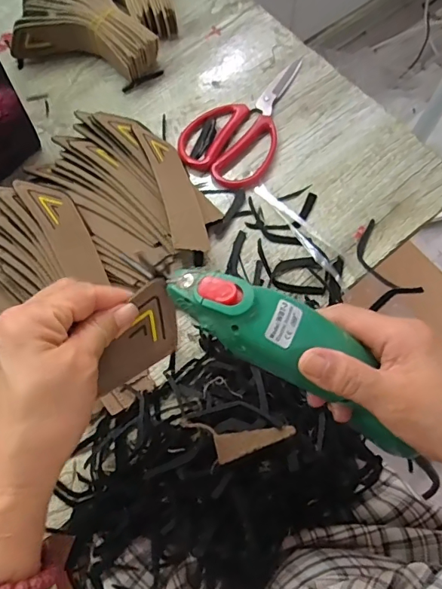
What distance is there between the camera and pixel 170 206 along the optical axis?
427mm

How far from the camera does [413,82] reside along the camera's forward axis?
4.237 ft

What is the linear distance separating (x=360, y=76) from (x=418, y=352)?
107.7 cm

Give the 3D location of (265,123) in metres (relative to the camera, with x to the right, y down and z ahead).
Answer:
(0.049, -0.186, 0.501)

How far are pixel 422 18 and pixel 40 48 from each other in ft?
4.139

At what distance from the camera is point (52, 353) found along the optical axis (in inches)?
8.92

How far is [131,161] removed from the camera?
460 millimetres

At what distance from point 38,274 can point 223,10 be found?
420 millimetres

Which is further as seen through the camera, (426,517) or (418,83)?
(418,83)

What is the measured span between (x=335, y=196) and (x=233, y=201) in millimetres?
105

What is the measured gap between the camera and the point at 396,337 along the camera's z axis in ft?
0.873

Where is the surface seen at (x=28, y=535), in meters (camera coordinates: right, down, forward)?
(-0.091, 0.114, 0.218)

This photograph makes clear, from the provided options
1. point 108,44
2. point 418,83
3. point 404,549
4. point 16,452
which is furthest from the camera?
point 418,83

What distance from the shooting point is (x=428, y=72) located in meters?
1.280

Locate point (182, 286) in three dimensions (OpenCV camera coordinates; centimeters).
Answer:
(-2.1, -0.4, 26.0)

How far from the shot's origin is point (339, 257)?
44.0 centimetres

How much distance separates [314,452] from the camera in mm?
367

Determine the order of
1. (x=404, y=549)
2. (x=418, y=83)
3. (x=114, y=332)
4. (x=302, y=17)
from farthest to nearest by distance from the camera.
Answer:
1. (x=418, y=83)
2. (x=302, y=17)
3. (x=404, y=549)
4. (x=114, y=332)

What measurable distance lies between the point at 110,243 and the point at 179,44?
0.294 metres

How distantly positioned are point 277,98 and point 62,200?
0.880 ft

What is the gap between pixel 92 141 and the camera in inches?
18.31

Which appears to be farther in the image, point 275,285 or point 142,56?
point 142,56
